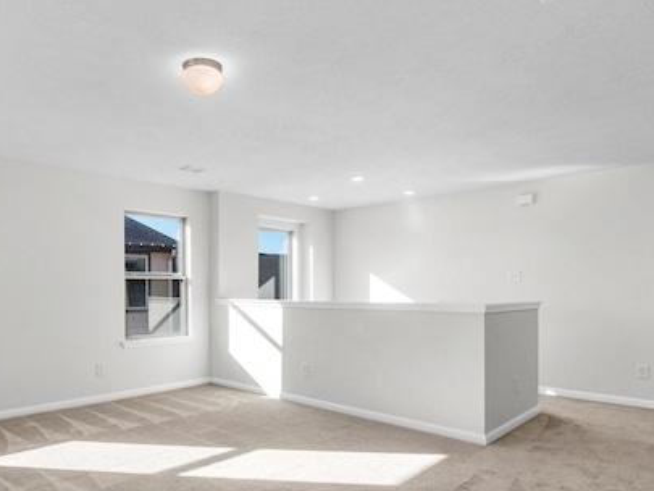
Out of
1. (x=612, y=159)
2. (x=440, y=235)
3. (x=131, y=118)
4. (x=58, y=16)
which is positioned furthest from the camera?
(x=440, y=235)

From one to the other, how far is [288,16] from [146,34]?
0.68m

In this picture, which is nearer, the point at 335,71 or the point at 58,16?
the point at 58,16

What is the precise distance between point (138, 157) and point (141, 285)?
5.27ft

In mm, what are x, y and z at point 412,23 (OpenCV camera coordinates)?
(370, -999, 2386)

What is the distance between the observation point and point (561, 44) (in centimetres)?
269

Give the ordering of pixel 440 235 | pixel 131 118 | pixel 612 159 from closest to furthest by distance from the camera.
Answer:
pixel 131 118, pixel 612 159, pixel 440 235

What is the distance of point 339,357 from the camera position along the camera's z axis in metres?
4.68

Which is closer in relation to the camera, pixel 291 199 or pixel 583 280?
pixel 583 280

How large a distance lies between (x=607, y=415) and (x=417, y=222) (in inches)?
121

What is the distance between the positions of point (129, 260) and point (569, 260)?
4727 millimetres

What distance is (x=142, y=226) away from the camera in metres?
5.40

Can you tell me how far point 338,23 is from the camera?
234cm

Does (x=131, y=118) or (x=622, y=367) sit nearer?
(x=131, y=118)

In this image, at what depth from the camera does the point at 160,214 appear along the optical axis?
5.48m

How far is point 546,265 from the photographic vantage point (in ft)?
18.6

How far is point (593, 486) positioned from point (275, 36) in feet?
10.0

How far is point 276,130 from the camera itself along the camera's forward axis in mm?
3799

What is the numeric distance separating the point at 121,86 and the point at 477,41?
6.43 feet

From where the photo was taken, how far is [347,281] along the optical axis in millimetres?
7383

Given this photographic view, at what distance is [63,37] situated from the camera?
2.29 m

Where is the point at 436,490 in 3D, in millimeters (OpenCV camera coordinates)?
(620, 1416, 2819)

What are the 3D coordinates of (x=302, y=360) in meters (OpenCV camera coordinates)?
(-0.27, 1.20, 4.98)
